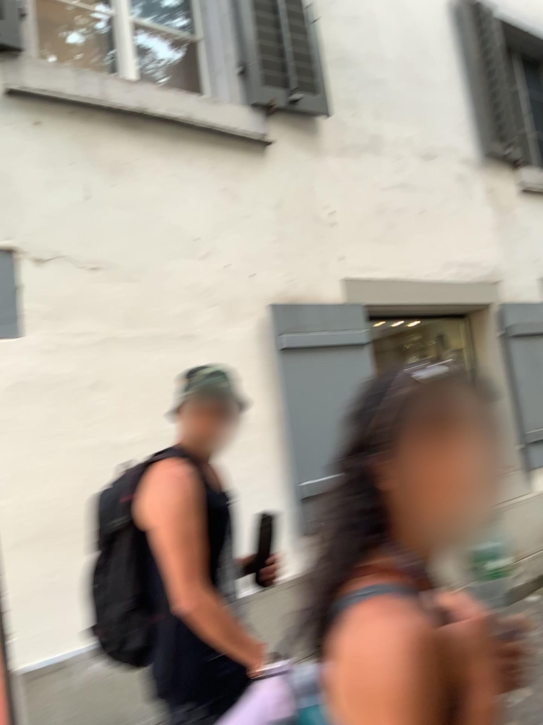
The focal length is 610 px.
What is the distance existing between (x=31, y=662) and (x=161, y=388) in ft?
3.99

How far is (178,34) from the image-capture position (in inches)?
135

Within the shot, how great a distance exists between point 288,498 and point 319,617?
2.30 meters

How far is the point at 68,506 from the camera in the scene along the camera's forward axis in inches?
98.0

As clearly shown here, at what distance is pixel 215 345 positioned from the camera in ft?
9.94

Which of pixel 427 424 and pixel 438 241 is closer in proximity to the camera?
pixel 427 424

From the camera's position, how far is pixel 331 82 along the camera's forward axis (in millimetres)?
3807

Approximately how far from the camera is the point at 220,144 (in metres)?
3.22

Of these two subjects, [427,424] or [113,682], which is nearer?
[427,424]

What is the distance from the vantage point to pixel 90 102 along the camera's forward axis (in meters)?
2.80

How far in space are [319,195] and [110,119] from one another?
1.28m

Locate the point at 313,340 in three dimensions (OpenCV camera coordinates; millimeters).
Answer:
(224, -111, 3279)

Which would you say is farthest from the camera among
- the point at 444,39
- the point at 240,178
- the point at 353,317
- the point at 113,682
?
the point at 444,39

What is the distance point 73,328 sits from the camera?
2629 mm

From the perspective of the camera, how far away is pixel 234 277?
3148 millimetres

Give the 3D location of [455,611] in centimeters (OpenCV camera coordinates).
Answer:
(22, 30, 73)

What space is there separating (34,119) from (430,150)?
2.74 metres

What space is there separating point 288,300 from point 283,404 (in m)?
0.59

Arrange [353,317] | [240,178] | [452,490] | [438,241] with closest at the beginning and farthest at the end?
[452,490]
[240,178]
[353,317]
[438,241]

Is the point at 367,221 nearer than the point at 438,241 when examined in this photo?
Yes

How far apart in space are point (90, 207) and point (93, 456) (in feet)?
3.68

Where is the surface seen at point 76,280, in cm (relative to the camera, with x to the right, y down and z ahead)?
(-87, -35, 267)

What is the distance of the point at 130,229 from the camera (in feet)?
9.36
